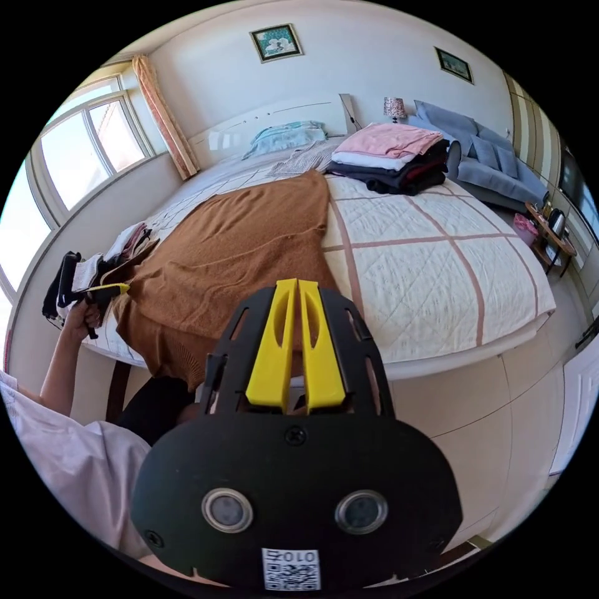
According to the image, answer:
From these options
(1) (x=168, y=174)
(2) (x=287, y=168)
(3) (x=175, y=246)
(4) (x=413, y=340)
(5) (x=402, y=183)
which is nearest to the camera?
(4) (x=413, y=340)

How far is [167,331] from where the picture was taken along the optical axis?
278mm

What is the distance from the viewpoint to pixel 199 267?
0.329 metres

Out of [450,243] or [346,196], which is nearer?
[450,243]

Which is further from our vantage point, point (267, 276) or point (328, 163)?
point (328, 163)

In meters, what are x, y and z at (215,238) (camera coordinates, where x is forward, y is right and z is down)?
(0.390, -0.213, -0.169)

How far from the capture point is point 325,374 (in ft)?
0.222

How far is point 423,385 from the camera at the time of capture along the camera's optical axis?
644mm

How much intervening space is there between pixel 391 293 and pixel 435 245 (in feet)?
0.445

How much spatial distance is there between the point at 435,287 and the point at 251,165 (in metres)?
1.411

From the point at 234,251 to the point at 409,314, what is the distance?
329 millimetres

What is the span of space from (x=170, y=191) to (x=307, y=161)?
72.52 inches

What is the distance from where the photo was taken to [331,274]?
0.245 m

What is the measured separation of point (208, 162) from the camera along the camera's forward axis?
1.631m

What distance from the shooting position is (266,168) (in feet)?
2.650

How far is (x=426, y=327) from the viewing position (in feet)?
0.651

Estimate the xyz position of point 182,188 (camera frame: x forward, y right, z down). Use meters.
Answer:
(1.317, -1.216, -1.202)

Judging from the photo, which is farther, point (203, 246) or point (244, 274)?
point (203, 246)

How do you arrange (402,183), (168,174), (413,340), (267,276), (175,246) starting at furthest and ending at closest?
(168,174) → (175,246) → (402,183) → (267,276) → (413,340)

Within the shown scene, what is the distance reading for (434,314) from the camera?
19.5 centimetres

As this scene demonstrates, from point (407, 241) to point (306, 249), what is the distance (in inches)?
6.81

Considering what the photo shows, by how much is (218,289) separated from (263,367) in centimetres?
24.7

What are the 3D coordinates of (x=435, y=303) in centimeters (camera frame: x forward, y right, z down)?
(19.7, 18.3, -0.3)
